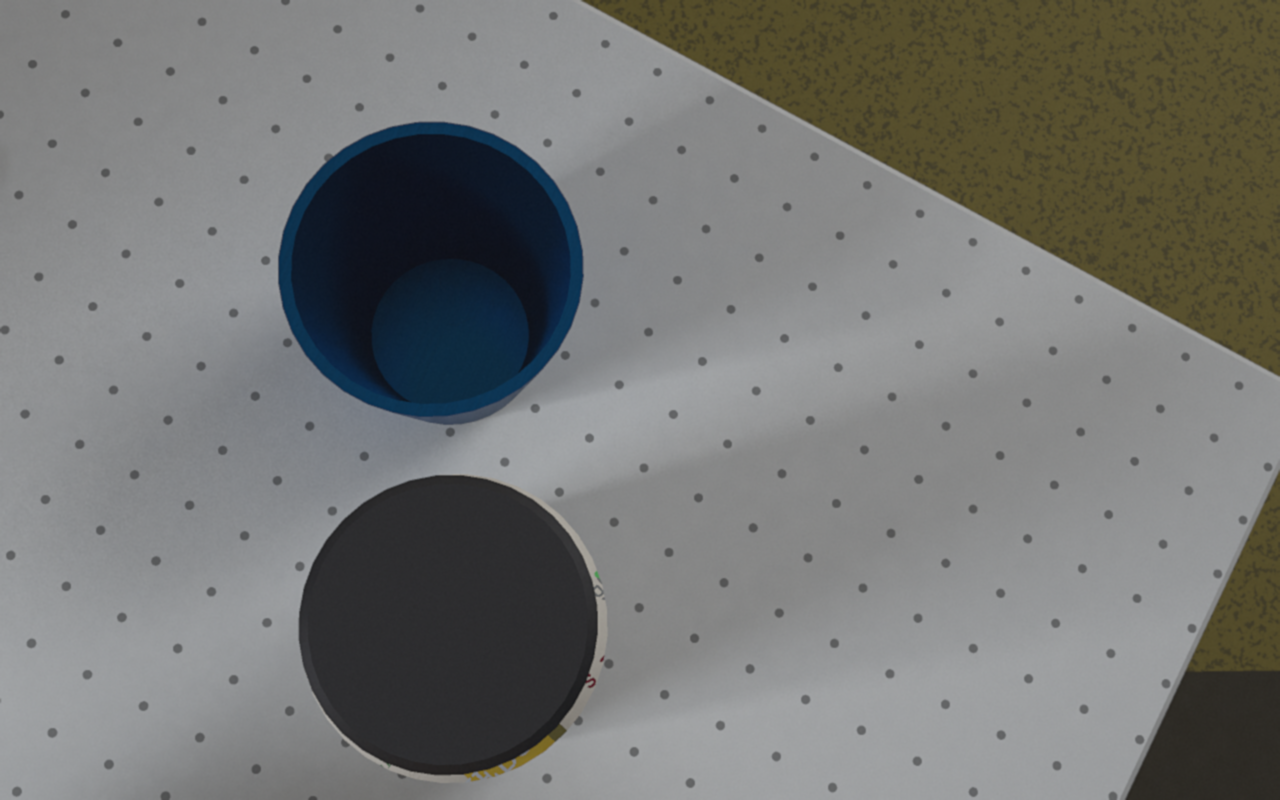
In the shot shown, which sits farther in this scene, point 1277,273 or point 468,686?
point 1277,273

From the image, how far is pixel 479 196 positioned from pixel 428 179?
0.014 meters

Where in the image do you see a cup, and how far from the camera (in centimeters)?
(431, 271), 44.7 centimeters

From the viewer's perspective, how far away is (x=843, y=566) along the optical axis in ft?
1.456

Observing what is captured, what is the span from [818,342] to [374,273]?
0.407 ft

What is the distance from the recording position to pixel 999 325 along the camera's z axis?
458 millimetres

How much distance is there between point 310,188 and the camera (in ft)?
1.222

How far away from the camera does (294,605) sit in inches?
17.06

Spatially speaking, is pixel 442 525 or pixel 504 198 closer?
pixel 442 525

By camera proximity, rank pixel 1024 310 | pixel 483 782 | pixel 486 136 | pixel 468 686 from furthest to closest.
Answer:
pixel 1024 310 > pixel 483 782 > pixel 486 136 > pixel 468 686

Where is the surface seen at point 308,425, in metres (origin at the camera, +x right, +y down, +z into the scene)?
(-0.090, 0.007, 0.442)

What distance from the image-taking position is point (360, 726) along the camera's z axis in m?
0.295

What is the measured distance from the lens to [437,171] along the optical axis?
395mm

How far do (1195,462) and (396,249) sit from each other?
0.229m

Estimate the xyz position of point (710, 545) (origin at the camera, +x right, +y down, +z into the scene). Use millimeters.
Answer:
(19, 40, 443)

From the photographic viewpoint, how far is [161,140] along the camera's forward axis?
1.486 feet

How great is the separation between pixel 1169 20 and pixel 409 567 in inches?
38.39

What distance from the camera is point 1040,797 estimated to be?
43.6 centimetres
